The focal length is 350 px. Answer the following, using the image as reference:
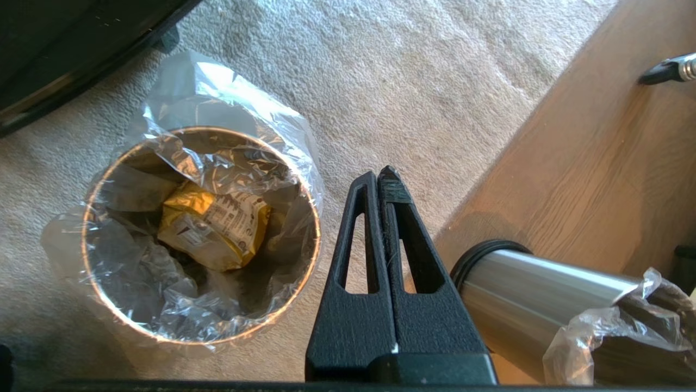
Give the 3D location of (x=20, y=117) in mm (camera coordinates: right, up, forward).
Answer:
(-166, 41, 175)

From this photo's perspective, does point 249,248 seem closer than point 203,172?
No

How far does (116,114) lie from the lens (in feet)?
1.83

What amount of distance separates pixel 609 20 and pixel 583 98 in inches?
7.42

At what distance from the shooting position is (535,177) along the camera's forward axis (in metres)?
0.75

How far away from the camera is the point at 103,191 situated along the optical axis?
28.9 centimetres

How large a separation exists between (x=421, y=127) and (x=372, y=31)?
0.661 ft

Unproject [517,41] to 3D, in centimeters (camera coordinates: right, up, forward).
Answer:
(34.6, 32.7, 72.3)

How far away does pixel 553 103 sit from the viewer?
0.75m

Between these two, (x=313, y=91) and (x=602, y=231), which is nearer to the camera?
(x=313, y=91)

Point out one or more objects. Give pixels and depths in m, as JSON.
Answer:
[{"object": "gold wrapper", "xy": [215, 226], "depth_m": 0.451}, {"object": "lined steel bin", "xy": [228, 133], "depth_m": 0.306}]

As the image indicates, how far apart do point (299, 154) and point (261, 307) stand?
15.8 centimetres

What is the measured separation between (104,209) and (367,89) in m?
0.48

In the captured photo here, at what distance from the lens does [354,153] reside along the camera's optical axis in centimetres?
65.4

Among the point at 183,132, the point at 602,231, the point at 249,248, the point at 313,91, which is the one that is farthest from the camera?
the point at 602,231

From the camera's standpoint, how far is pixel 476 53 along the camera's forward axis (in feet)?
2.31

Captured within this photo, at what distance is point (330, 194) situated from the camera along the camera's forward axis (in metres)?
0.64

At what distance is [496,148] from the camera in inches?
28.31
